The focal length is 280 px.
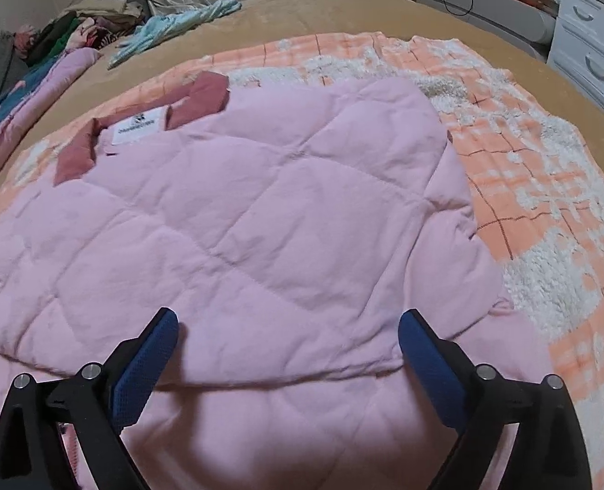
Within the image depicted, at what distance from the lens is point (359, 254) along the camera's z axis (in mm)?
119

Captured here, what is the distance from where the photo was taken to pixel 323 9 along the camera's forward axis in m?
0.574

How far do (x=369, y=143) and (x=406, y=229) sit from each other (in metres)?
0.057

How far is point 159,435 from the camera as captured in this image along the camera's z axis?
0.100m

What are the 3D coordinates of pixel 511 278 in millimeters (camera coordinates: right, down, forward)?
(129, 22, 139)

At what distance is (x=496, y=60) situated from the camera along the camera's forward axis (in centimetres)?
32.6

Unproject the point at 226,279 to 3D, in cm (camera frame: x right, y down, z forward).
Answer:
(-3.3, 1.5, 12.2)

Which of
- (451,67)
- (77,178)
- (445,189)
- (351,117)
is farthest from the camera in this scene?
(451,67)

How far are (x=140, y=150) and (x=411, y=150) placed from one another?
0.185 meters

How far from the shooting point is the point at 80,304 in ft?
0.363

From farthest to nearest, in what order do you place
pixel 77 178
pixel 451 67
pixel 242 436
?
pixel 451 67 > pixel 77 178 > pixel 242 436

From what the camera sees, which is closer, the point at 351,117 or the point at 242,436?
the point at 242,436

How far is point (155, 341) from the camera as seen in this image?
3.44 inches

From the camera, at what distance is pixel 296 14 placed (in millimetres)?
568

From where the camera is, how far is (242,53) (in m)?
0.358

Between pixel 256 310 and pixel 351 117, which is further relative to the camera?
pixel 351 117

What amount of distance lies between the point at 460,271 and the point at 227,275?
0.105 metres

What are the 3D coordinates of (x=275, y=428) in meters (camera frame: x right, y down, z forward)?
(-0.010, 0.078, 0.101)

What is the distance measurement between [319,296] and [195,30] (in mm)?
926

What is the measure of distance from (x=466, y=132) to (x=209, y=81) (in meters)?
0.270

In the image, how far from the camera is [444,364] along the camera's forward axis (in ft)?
0.245

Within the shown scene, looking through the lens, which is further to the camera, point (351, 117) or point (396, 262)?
point (351, 117)

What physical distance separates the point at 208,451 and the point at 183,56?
665 millimetres
